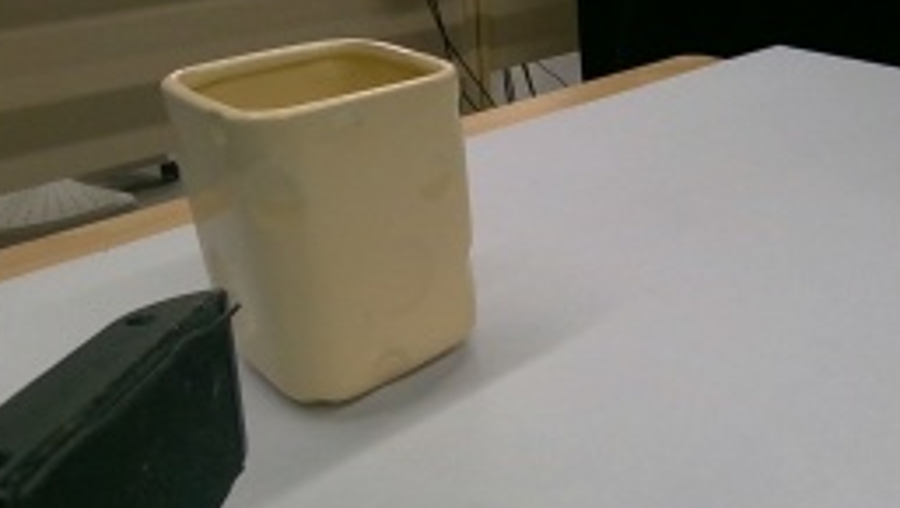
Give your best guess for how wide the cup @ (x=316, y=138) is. Close to 0.10 meters.
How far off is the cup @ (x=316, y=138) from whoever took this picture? I'd say 0.22 meters.
